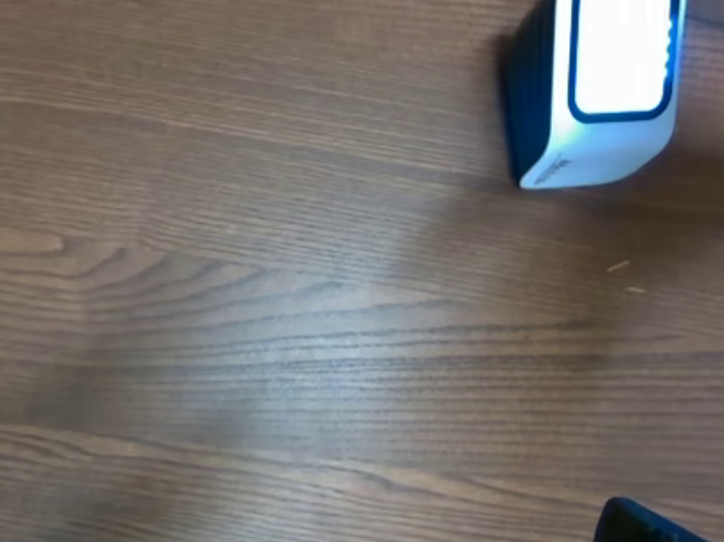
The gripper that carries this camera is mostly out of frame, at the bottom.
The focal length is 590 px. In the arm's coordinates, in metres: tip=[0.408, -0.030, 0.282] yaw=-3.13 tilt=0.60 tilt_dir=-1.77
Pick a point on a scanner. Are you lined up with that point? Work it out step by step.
Scanner: pixel (599, 90)
Going straight down, the gripper lands at: (211, 434)
Gap right in the image ≈ 0.234 m
Gap up in the image ≈ 0.217 m
Image right, in the arm's axes = (cos(yaw), sin(yaw)) = (cos(-3.13), sin(-3.13)) = (-1.000, -0.012)
Image up, in the arm's axes = (-sin(yaw), cos(yaw)) = (0.012, -1.000)
Move = gap right × image right + gap up × image up = 0.234 × (-1.000, -0.012) + 0.217 × (0.012, -1.000) = (-0.231, -0.220) m
Goal = tip + move = (0.408, -0.030) + (-0.231, -0.220) = (0.177, -0.250) m
Distance to move = √((-0.231)² + (-0.220)²) = 0.319 m
Lined up (within 0.02 m)? 0.319 ≥ 0.02, so no
